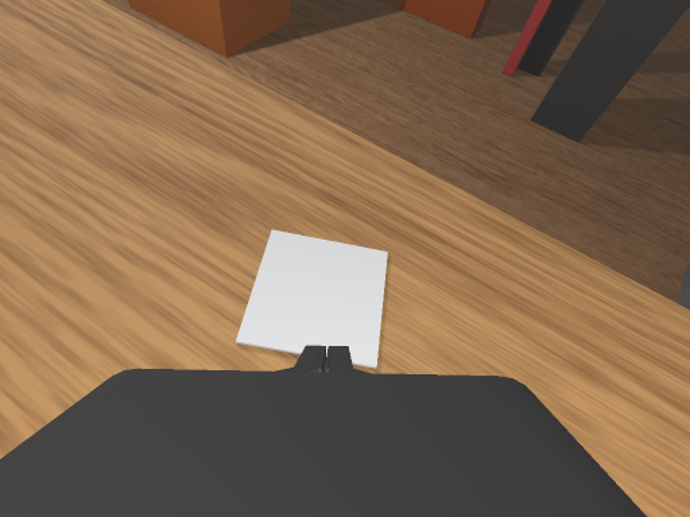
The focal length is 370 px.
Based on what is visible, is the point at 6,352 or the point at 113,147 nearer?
the point at 6,352

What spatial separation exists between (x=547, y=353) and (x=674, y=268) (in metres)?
1.647

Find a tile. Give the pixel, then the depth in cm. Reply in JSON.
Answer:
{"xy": [317, 298], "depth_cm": 25.3}

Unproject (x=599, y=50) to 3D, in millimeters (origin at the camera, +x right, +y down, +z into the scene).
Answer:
(1044, -856, 1534)

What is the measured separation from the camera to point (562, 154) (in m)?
1.753

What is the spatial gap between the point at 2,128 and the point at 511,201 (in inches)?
61.76

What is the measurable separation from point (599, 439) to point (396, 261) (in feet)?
0.551

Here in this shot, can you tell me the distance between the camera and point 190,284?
25.0 centimetres

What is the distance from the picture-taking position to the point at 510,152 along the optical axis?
1.708 metres

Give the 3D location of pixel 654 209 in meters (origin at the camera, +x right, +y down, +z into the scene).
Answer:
(1.344, -0.214, 1.622)

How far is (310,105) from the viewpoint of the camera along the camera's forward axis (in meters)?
1.709

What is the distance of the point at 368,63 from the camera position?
1.964 meters

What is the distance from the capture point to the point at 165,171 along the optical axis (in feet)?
0.987

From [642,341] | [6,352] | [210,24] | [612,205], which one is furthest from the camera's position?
[210,24]

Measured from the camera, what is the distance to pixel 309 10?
2200mm

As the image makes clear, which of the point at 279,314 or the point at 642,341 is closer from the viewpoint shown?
the point at 279,314

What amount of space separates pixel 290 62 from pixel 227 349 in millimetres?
1960

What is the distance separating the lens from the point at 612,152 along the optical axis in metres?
1.810
